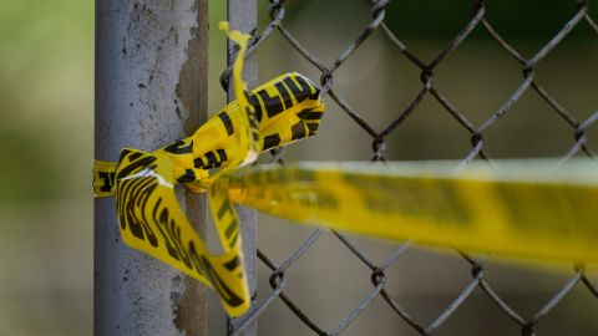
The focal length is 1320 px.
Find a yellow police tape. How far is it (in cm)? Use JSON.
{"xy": [193, 168], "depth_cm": 88.3}
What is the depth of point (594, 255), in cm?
71.9
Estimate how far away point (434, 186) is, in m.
0.75
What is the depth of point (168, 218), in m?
0.83
